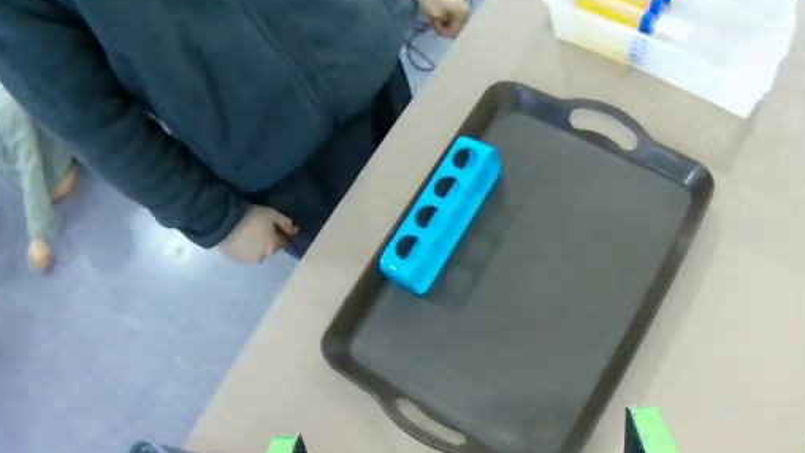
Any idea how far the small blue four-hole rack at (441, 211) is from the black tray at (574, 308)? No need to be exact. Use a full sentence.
The straight-line distance between the small blue four-hole rack and the black tray is 17 centimetres.
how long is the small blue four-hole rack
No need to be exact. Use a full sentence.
From one end to the other, the small blue four-hole rack is roughly 18 centimetres.
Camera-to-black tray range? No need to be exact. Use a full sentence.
The z-distance from the camera to the black tray is 58 centimetres.
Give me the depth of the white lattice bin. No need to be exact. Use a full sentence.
The z-distance from the camera to the white lattice bin is 65 centimetres.
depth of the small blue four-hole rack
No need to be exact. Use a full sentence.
The camera depth at the small blue four-hole rack is 58 centimetres.
